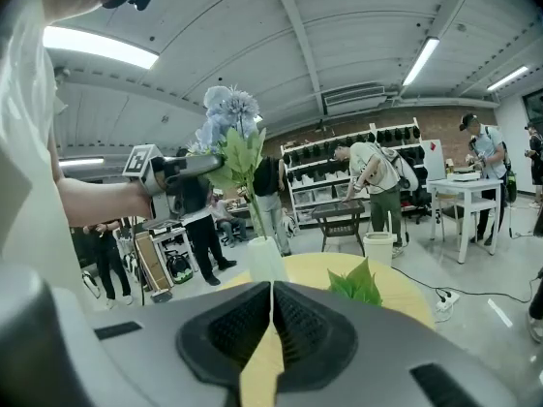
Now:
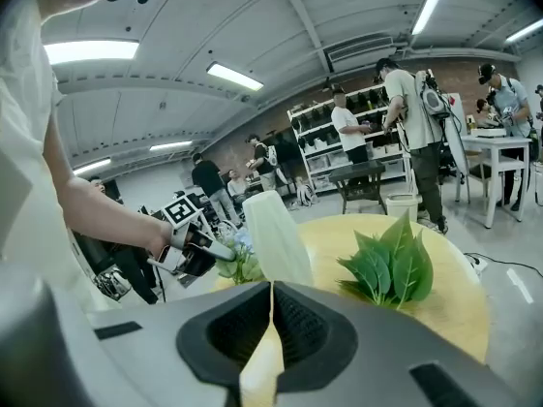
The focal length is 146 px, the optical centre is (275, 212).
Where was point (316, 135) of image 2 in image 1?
[304, 171]
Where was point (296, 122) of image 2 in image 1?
[287, 157]
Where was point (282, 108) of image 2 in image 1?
[276, 142]
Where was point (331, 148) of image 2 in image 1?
[317, 185]
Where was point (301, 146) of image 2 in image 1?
[289, 180]
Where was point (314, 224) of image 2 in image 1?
[295, 259]
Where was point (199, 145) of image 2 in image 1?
hidden
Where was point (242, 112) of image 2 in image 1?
hidden
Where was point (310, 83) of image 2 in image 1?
[304, 123]
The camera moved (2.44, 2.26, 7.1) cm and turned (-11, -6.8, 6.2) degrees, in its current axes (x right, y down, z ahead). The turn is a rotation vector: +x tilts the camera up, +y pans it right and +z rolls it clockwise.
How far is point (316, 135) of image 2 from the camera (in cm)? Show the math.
Same point in image 1: (304, 171)
Lens distortion: too large to triangulate
Depth ~ 272.1 cm
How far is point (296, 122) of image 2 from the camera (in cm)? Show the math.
Same point in image 1: (287, 157)
Lens distortion: too large to triangulate
Depth ~ 274.9 cm
